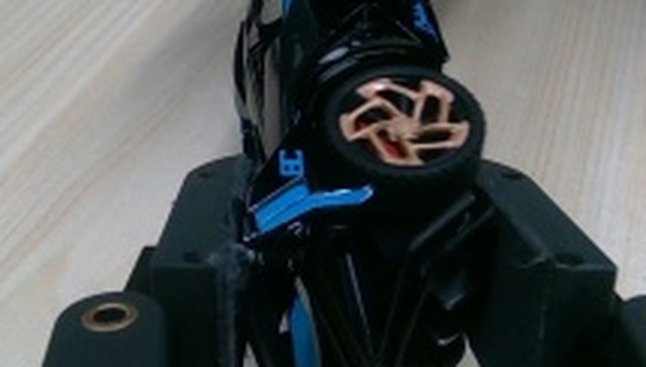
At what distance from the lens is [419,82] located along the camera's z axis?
0.084 m

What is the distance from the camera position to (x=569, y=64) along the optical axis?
189mm

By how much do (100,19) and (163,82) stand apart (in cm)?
4.5

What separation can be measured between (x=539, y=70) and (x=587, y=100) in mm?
16

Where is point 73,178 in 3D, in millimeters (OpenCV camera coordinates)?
(-67, -1, 172)

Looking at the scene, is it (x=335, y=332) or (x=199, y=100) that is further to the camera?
(x=199, y=100)

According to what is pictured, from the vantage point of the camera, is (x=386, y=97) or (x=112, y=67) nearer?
(x=386, y=97)

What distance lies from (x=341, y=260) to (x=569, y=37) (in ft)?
0.483

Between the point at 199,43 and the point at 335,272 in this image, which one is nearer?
the point at 335,272

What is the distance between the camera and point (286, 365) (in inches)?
3.39

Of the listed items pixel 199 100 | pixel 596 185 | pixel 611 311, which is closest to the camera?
pixel 611 311

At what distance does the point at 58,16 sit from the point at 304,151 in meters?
0.174

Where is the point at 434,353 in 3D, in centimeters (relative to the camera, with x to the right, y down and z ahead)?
(1.4, 2.2, 8.6)

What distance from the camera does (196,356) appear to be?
0.237 ft

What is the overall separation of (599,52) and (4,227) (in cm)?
17.1

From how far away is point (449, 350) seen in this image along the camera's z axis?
0.087 metres

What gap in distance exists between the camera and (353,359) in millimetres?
83

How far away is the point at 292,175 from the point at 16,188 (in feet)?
0.392

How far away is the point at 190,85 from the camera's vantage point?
193 mm

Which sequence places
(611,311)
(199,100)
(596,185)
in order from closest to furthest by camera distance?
(611,311)
(596,185)
(199,100)

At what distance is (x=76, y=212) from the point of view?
164mm

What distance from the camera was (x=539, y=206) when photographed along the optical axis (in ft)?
0.258

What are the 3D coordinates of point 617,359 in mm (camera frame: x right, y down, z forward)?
(28, 17, 64)
